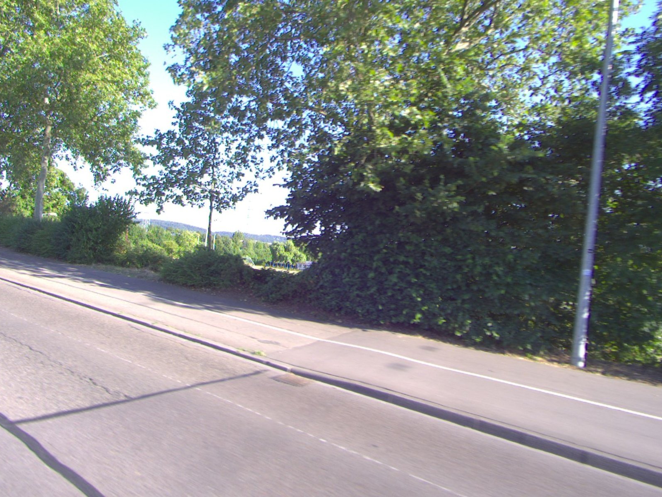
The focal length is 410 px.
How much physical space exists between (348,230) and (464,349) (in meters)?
3.92

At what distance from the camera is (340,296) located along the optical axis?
10326 millimetres

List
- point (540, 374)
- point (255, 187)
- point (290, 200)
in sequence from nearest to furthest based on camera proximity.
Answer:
1. point (540, 374)
2. point (290, 200)
3. point (255, 187)

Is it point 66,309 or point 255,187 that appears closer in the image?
point 66,309

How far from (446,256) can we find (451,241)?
0.34 m

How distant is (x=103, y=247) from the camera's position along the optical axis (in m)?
17.1

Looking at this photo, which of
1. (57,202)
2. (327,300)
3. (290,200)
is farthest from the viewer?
(57,202)

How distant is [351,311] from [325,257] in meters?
1.46

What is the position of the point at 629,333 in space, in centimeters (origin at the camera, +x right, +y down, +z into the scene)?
(586, 162, 835)

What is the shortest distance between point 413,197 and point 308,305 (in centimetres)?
428

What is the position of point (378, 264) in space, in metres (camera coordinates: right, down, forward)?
(1.08, 0.35, 9.49)

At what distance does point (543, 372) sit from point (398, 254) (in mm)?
3718

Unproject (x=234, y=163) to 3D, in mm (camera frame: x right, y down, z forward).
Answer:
(-3453, -2931, 14556)

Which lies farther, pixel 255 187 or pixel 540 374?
pixel 255 187

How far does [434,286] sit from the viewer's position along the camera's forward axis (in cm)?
918

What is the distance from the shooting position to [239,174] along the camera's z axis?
491 inches

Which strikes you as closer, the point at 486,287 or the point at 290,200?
the point at 486,287

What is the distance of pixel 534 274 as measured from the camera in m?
8.95

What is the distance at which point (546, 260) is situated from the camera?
891 cm

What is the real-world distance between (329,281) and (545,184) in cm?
599

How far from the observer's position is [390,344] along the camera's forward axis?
811 centimetres

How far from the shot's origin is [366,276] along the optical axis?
994 centimetres

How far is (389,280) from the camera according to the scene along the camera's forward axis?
30.6 feet
